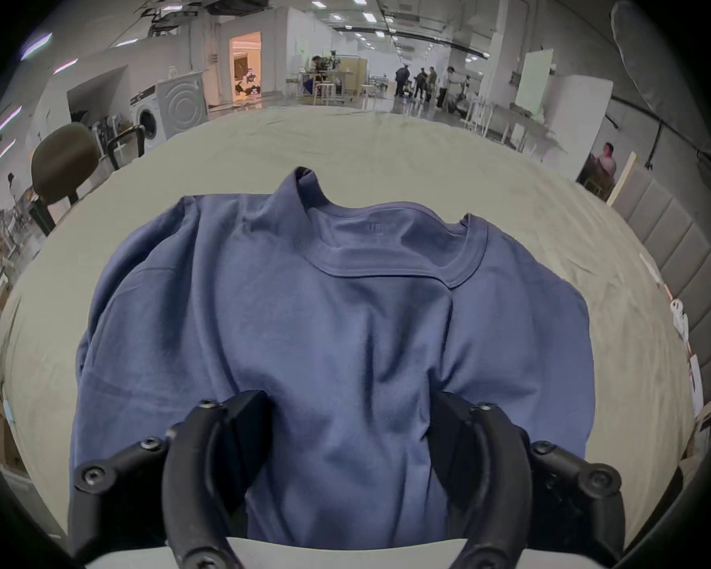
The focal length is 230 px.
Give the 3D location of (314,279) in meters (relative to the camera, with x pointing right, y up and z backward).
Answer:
(-0.030, 0.004, -0.166)

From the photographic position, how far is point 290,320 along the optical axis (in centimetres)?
14.8

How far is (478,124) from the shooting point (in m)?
3.856

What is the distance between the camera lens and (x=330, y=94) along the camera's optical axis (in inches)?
155.64

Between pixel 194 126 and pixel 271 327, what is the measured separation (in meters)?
2.599

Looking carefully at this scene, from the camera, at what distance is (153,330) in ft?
0.416

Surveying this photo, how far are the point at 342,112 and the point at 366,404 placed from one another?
2.596 ft

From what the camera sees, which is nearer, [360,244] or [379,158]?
[360,244]

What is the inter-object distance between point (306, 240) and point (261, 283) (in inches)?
2.07

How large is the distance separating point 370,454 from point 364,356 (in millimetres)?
58

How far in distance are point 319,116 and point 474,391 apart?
0.699m

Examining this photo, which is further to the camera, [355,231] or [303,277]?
[355,231]

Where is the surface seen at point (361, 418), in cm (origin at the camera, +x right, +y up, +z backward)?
(0.4, -7.3, -11.1)

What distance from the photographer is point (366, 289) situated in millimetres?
161

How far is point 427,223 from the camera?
194mm

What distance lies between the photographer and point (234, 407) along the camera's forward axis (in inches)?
3.37

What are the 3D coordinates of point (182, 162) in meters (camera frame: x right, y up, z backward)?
(-0.320, 0.233, -0.306)

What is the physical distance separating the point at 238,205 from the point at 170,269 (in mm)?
95

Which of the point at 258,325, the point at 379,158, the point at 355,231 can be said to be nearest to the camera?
the point at 258,325

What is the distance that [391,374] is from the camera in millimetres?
130

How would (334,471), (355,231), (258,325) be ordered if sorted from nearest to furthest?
1. (334,471)
2. (258,325)
3. (355,231)

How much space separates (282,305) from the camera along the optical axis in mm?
155
